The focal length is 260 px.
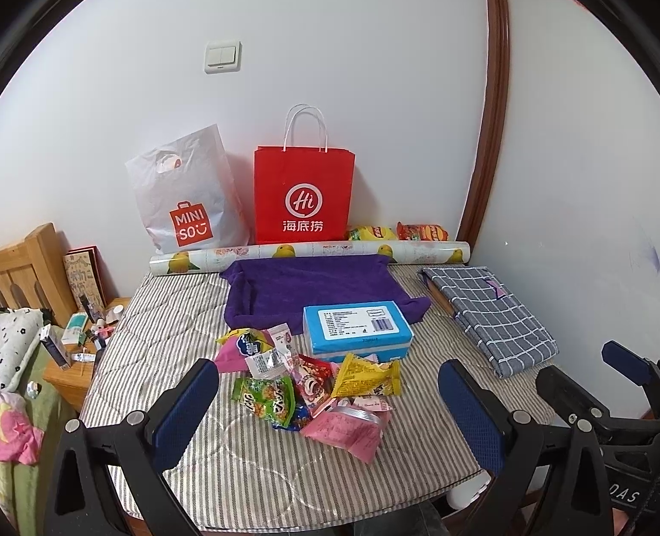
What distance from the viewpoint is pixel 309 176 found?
0.570 m

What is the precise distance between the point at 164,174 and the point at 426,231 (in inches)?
28.88

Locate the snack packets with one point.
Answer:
(317,387)

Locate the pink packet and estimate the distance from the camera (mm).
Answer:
(347, 434), 248 mm

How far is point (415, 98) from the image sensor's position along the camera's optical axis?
609mm

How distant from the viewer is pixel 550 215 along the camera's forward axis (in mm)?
518

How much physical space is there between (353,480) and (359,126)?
2.453 feet

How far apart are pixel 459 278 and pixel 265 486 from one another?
1.967 feet

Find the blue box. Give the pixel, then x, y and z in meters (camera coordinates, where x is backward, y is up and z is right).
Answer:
(355, 333), at (-0.367, -0.094, 0.037)

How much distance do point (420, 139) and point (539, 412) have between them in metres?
0.742

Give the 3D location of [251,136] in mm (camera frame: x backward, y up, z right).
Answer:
(-591, 337, -199)

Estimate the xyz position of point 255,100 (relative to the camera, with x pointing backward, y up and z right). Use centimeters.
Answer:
(-54.1, 42.1, -18.3)

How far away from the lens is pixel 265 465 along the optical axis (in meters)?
0.235

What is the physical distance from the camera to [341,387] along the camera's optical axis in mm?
303

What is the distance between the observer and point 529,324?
0.469 metres

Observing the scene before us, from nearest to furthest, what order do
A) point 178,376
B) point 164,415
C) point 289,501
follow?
point 164,415 → point 289,501 → point 178,376

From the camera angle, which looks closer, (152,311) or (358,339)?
(358,339)

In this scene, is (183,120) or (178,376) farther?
(183,120)

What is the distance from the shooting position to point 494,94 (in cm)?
58.2

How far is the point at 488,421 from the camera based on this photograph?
0.062 meters
